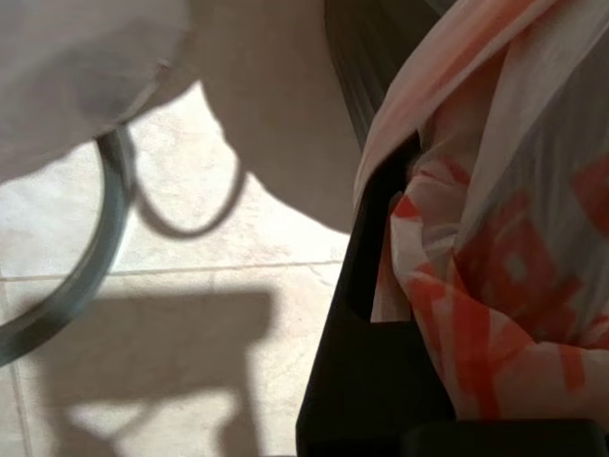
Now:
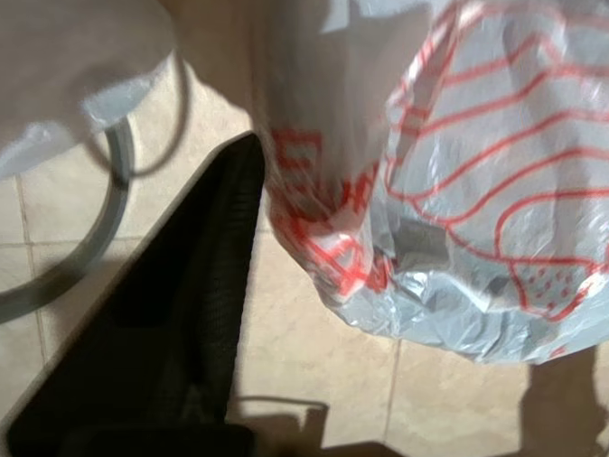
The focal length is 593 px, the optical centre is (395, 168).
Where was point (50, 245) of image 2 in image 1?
[26, 281]
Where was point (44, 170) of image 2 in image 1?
[18, 186]
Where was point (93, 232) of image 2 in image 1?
[82, 265]
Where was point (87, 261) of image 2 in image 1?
[75, 301]
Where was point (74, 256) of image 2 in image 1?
[58, 295]
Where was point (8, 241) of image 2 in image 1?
out of view
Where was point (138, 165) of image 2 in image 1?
[139, 182]
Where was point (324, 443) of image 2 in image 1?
out of view
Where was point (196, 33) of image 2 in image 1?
[215, 12]
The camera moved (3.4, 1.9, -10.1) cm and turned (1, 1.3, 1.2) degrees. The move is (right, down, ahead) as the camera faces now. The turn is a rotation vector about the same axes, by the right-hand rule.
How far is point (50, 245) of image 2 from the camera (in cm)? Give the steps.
Same point in image 1: (26, 281)
Lens distortion: small
With the camera's turn undone = (26, 281) rotated by (-1, -1.3, -1.2) degrees = (8, 301)
Shift in y = 301 - 245 = 56 px
Pixels from centre = 301 - 168 = 133 px
Depth = (focal length * move down - pixels from centre * move ahead) / shift = (593 * 1.9 - 133 * (-10.1)) / 56 = (1126.7 - (-1343.3)) / 56 = 2470 / 56 = 44.1 cm
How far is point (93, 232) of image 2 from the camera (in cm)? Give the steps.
Same point in image 1: (82, 265)
Lens distortion: small
With the camera's turn undone = (82, 265) rotated by (-1, -1.3, -1.2) degrees = (66, 284)
Shift in y = 284 - 232 = 52 px
Pixels from centre = 284 - 168 = 116 px
Depth = (focal length * move down - pixels from centre * move ahead) / shift = (593 * 1.9 - 116 * (-10.1)) / 52 = (1126.7 - (-1171.6)) / 52 = 2298.3 / 52 = 44.2 cm
